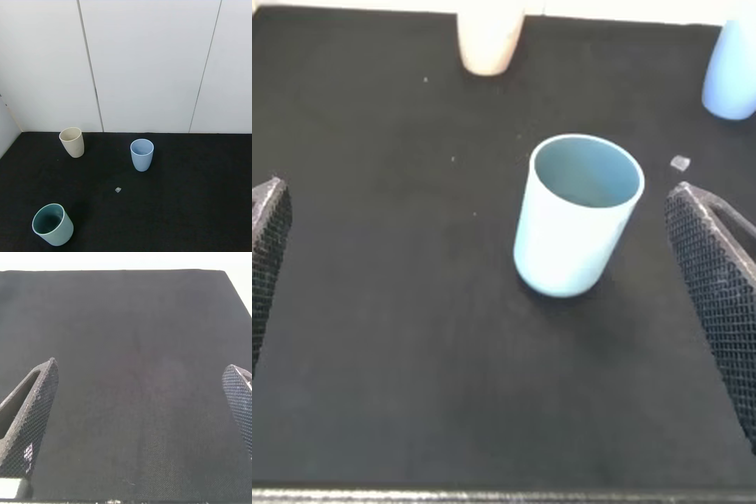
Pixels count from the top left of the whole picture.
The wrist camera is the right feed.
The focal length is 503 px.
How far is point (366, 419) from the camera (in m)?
0.302
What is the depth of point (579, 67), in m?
0.584
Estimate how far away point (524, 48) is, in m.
0.612
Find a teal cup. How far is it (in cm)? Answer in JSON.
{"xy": [575, 213], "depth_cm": 29.4}
